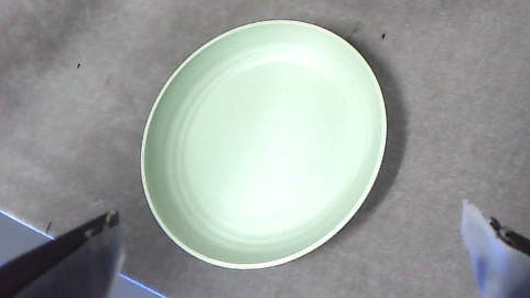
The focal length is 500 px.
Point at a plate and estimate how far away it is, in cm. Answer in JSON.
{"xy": [262, 140], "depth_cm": 39.2}
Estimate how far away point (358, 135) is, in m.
0.367
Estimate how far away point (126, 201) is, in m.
0.417
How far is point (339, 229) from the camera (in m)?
0.357
